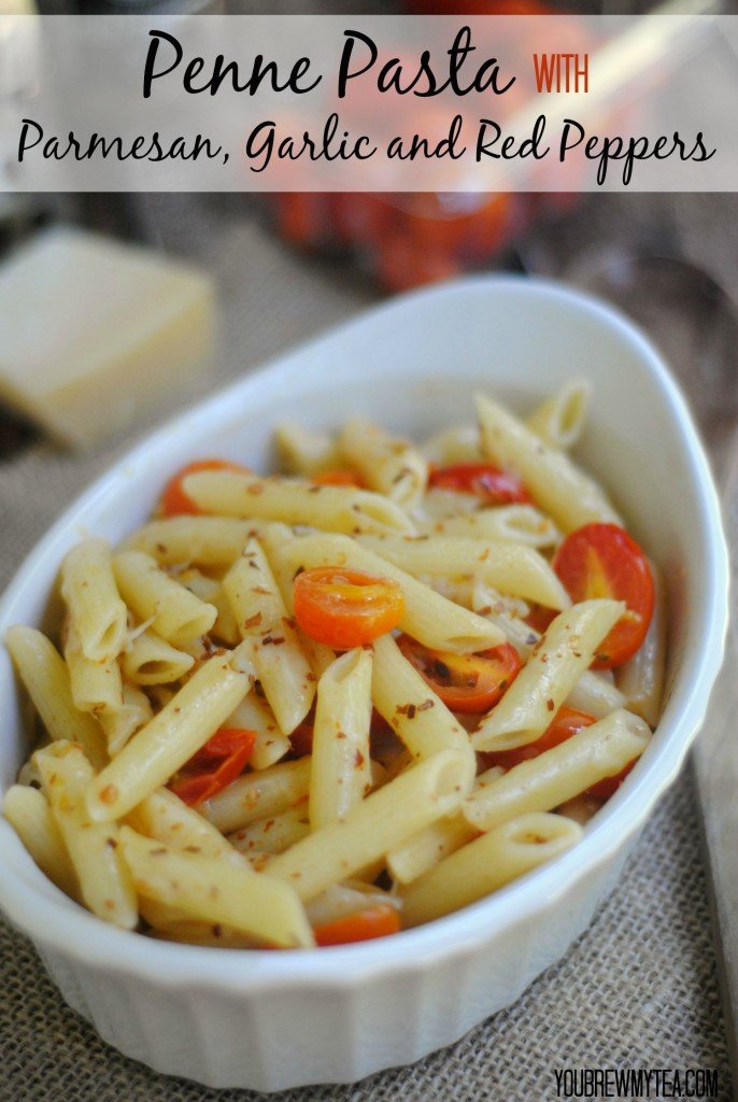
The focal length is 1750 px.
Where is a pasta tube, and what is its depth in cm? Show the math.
Pixel: (294, 502)
Endpoints: (184, 486), (409, 521)
Apparent span = sqrt((409 - 184)^2 + (521 - 486)^2) = 228 px
True span: about 5.0 cm
Distance = focal length * true span / apparent span = 1750 * 5.0 / 228 = 38.4 cm
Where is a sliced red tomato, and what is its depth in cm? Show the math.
Pixel: (554, 738)
Endpoints: (485, 753), (633, 766)
Apparent span = sqrt((633 - 485)^2 + (766 - 753)^2) = 149 px
True span: about 3.0 cm
Distance = focal length * true span / apparent span = 1750 * 3.0 / 149 = 35.2 cm
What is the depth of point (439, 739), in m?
0.334
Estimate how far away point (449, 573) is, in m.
0.366
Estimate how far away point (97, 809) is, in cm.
32.1
